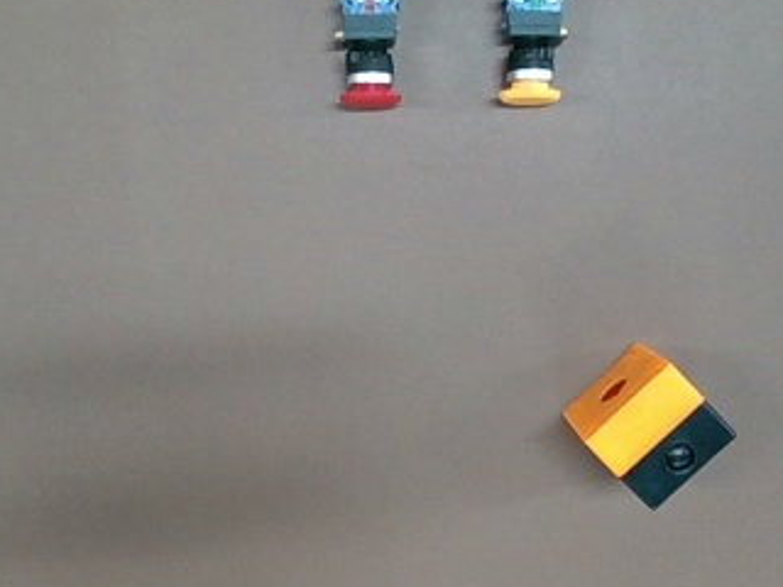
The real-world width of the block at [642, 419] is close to 9 cm.
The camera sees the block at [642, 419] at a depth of 58 cm.
